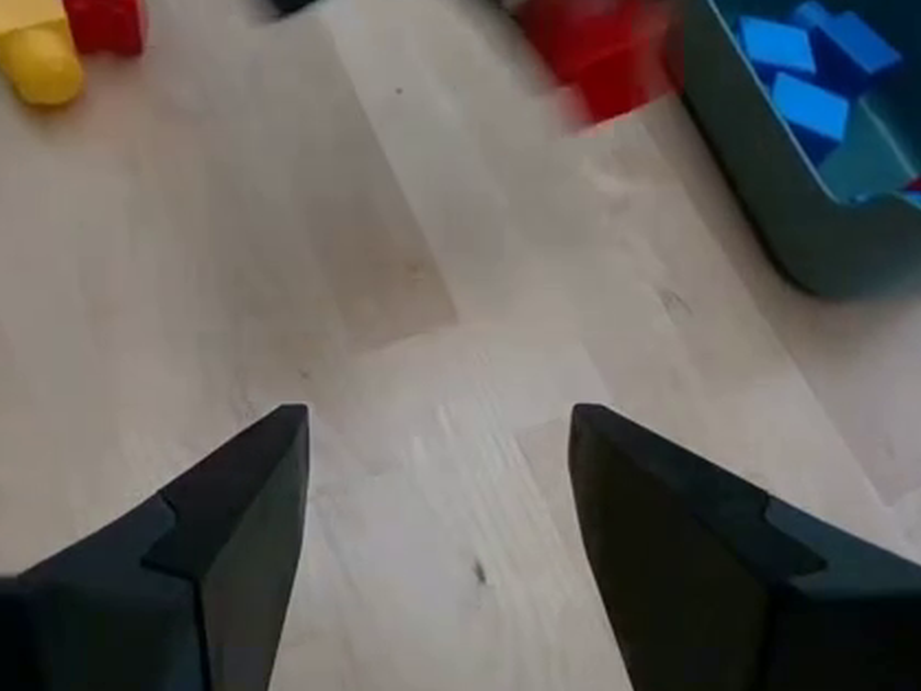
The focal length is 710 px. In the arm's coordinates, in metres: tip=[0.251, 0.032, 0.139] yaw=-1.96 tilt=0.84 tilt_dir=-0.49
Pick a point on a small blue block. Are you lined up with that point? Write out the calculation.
Small blue block: at (775, 42)
Going straight down, the gripper lands at: (353, 562)
Gap right in the image ~ 0.206 m
Gap up in the image ~ 0.250 m
Image right, in the arm's axes = (cos(yaw), sin(yaw)) = (cos(-1.96), sin(-1.96)) = (-0.379, -0.925)
Image up, in the arm's axes = (-sin(yaw), cos(yaw)) = (0.925, -0.379)
Move = gap right * image right + gap up * image up = 0.206 * (-0.379, -0.925) + 0.250 * (0.925, -0.379) = (0.153, -0.285) m
Target = tip + move = (0.251, 0.032) + (0.153, -0.285) = (0.404, -0.253) m
Distance to move = sqrt(0.153**2 + (-0.285)**2) = 0.323 m
Lined up (within 0.02 m)? 0.323 >= 0.02, so no
